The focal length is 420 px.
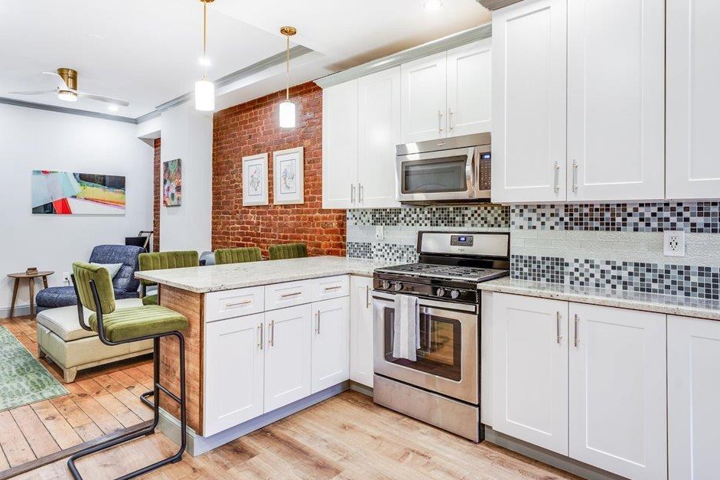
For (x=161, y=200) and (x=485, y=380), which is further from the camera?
(x=161, y=200)

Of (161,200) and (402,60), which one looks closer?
(402,60)

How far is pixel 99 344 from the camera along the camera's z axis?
3.42m

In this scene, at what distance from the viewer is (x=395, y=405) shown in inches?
114

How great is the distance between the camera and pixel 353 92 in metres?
3.39

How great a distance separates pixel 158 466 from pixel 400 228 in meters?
2.30

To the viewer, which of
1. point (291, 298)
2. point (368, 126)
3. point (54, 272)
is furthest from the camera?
point (54, 272)

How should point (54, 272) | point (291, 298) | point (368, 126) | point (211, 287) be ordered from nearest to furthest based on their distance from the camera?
point (211, 287) < point (291, 298) < point (368, 126) < point (54, 272)

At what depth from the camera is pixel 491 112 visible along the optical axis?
256 cm

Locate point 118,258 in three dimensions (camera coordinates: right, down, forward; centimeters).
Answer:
(-310, 23, 529)

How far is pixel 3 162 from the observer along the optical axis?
5089mm

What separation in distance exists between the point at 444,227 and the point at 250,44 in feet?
7.51

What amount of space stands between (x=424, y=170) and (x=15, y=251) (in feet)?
17.8

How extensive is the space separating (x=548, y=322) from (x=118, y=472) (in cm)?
233

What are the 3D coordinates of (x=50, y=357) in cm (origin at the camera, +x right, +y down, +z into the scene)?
(-275, 103, 366)

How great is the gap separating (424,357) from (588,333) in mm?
953

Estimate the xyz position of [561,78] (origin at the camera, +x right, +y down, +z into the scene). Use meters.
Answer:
(1.08, -0.87, 2.30)

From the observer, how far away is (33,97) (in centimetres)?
508

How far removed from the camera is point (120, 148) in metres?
6.17

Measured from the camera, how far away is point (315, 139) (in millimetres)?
4161

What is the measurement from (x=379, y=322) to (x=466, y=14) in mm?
2167

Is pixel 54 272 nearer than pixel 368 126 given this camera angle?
No

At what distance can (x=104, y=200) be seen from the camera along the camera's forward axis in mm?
6004
